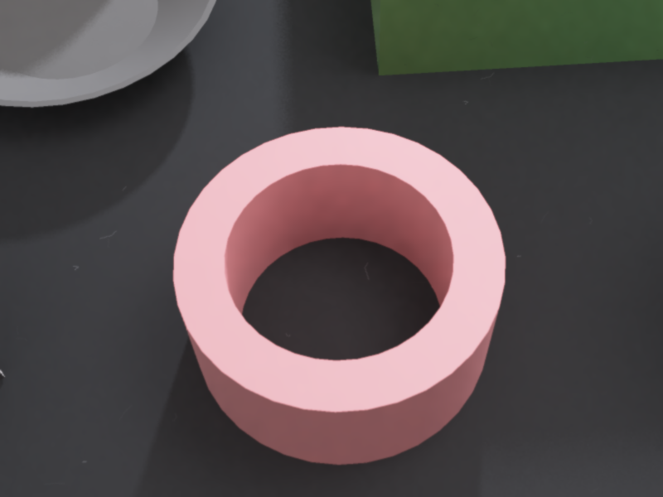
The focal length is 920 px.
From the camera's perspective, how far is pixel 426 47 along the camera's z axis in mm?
397

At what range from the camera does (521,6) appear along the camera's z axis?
380mm

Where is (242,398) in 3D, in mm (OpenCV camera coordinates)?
(-28, 48, 293)

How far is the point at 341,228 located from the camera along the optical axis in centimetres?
36.0

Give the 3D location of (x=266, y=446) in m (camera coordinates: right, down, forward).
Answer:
(-0.023, 0.069, 0.321)

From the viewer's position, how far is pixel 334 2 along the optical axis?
0.436m

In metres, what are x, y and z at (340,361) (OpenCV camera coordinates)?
(0.003, 0.035, 0.285)

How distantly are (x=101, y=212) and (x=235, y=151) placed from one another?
0.061 meters

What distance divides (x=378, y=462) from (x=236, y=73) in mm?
190

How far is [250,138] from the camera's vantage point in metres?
0.394

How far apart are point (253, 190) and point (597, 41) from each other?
0.583 feet

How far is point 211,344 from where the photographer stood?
0.289m

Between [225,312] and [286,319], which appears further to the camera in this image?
[286,319]

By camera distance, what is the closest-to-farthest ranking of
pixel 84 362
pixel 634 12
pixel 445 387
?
pixel 445 387
pixel 84 362
pixel 634 12

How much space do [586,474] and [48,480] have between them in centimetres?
18.4

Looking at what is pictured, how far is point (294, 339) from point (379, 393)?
7.1 centimetres

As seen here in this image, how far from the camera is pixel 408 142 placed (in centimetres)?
33.0

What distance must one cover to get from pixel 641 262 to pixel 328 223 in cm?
12.2

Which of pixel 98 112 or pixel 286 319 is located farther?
pixel 98 112

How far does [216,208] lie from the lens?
1.039 feet

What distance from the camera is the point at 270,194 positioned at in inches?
12.83

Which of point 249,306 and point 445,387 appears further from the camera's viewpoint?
point 249,306

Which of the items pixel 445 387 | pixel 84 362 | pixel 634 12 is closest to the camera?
pixel 445 387
